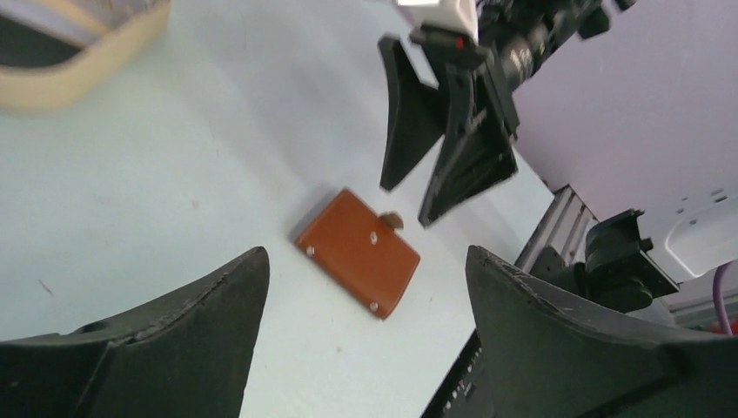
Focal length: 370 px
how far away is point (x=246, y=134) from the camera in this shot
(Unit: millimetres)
~352 millimetres
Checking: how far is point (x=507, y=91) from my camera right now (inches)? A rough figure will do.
~10 inches
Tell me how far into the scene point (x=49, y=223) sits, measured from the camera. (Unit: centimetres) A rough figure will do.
~23 centimetres
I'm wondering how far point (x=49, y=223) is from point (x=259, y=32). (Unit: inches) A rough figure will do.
~12 inches
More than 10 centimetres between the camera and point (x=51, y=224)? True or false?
true
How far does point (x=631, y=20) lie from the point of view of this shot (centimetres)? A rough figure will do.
~55 centimetres
